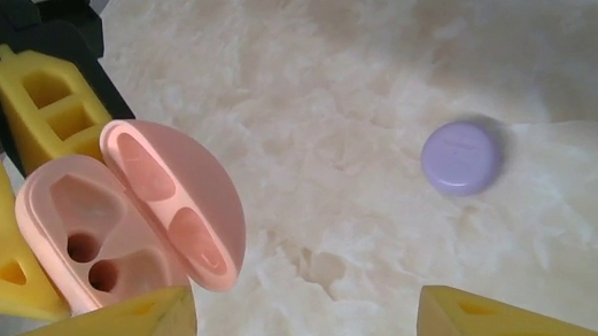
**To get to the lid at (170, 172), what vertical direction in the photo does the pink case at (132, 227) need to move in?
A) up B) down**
A

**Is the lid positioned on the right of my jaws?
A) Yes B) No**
B

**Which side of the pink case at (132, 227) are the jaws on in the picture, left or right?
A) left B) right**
B

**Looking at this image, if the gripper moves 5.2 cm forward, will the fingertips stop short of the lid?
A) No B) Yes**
A

